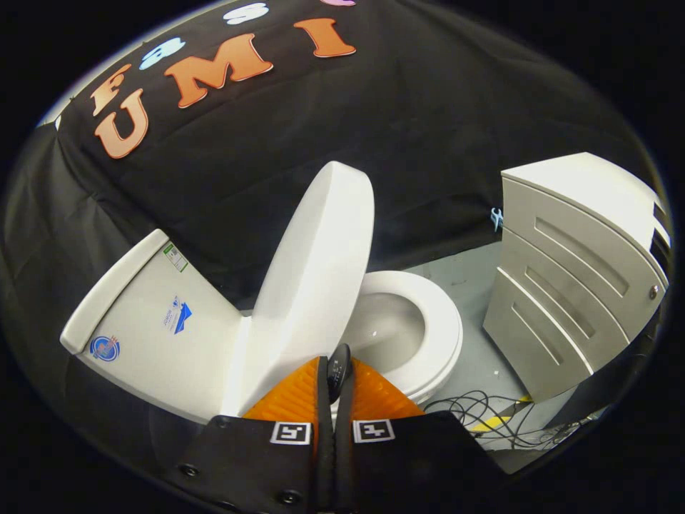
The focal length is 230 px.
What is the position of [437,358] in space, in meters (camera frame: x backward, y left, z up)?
(-0.337, -0.167, -0.199)

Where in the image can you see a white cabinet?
[573,278]

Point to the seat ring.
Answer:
(440,335)

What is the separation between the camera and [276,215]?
105.9cm

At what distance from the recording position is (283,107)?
728mm

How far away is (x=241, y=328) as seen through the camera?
0.570 metres

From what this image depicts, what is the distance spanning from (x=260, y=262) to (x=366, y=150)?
0.857 m

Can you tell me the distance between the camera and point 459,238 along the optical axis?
4.496 ft

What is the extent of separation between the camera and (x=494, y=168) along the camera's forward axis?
1.042 m

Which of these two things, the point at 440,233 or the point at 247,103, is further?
the point at 440,233

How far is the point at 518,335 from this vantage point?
0.509 metres

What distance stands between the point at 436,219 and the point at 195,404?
1408 millimetres

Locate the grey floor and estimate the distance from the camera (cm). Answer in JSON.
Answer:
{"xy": [476, 275], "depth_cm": 126.9}

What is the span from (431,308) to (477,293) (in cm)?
96.3

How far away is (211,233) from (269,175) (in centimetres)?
45.6

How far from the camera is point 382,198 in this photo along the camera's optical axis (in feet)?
3.645

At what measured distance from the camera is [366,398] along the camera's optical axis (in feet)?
0.285

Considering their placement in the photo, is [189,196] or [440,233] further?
[440,233]

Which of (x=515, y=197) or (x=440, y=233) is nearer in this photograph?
(x=515, y=197)

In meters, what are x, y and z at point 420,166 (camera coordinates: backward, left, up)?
(-1.020, -0.394, 0.518)
